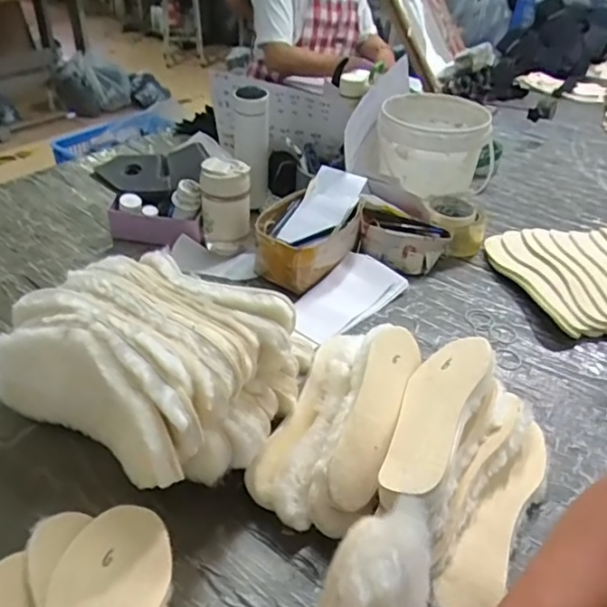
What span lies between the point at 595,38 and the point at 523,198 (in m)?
1.045

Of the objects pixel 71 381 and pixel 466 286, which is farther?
pixel 466 286

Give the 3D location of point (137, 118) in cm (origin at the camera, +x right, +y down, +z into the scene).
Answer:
(-52.6, -58.3, 178.8)

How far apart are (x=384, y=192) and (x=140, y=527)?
27.72 inches

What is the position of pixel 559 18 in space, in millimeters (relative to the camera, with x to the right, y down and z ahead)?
(793, -883, 1758)

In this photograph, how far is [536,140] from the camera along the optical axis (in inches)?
57.78

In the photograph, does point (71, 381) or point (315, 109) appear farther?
point (315, 109)

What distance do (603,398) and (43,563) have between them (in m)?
0.694

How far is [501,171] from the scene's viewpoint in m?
1.341

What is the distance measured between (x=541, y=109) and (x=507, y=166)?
0.182m

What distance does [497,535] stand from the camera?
580 mm

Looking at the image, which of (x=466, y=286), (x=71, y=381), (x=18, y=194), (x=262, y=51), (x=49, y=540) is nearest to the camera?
(x=49, y=540)

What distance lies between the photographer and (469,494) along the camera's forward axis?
59.3 centimetres

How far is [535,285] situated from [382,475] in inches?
21.18

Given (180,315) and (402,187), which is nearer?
(180,315)

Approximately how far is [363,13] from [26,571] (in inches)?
62.48

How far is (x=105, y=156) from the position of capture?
128.0cm

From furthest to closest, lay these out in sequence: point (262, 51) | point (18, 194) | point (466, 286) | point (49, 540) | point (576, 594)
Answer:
1. point (262, 51)
2. point (18, 194)
3. point (466, 286)
4. point (49, 540)
5. point (576, 594)

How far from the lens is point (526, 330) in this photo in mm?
874

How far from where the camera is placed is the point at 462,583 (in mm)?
528

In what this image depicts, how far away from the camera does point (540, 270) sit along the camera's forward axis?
96.7 centimetres

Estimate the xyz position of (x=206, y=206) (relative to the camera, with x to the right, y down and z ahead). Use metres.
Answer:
(-0.162, -0.162, 0.946)

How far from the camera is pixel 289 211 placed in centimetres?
99.3
